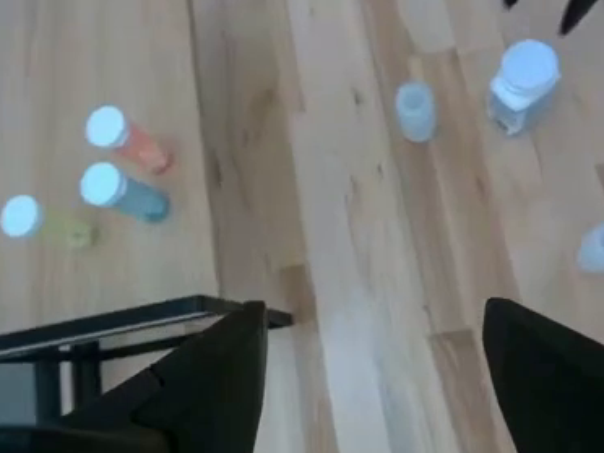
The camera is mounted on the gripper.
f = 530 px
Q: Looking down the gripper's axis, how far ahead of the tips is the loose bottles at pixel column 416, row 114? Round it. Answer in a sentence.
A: The along-axis distance from the fingertips to the loose bottles at pixel column 416, row 114 works out to 14 inches.
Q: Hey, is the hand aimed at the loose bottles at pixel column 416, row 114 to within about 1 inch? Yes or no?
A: no
